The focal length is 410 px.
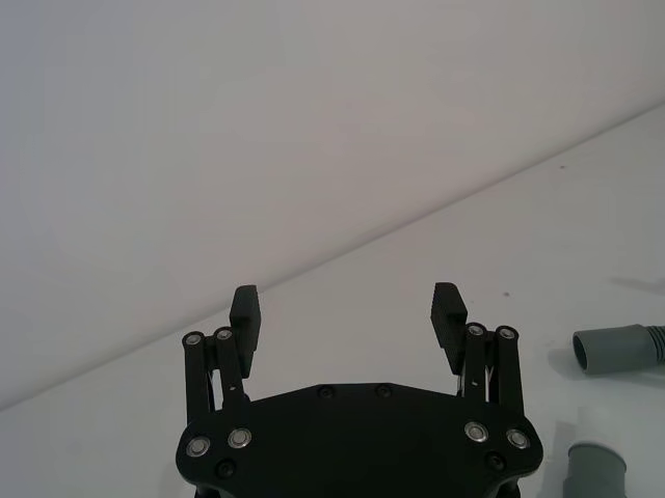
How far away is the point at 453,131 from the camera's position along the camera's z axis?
1.560 feet

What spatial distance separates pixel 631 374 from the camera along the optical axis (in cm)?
26.3

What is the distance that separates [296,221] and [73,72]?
0.219 meters

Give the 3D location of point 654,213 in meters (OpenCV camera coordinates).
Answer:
(0.331, -0.038, 0.415)

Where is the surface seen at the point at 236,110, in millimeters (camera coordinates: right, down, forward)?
(-78, -114, 333)

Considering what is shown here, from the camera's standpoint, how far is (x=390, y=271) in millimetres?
387

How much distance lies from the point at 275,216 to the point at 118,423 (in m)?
0.215

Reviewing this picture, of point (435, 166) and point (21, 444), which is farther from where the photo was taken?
point (435, 166)

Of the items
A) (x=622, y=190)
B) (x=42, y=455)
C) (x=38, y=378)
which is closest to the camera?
(x=42, y=455)

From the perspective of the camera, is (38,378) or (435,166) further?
(435,166)

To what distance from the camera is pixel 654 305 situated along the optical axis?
0.312 meters

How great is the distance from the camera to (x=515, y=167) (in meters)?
0.545

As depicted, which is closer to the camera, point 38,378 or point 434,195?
point 38,378

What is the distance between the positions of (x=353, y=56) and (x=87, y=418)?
36.3cm

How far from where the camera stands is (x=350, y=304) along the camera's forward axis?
1.159 ft

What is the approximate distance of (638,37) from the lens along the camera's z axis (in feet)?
1.763

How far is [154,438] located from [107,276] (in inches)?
5.66

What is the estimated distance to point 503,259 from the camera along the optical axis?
15.07 inches

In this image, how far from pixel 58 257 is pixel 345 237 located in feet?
0.881

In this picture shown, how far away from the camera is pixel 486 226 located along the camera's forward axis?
1.434ft

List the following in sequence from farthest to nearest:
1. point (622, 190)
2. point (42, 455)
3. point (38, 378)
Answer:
point (622, 190), point (38, 378), point (42, 455)

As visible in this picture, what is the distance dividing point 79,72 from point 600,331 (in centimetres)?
38.6

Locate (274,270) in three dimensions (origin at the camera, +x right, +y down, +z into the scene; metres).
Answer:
(-0.058, 0.021, 0.420)
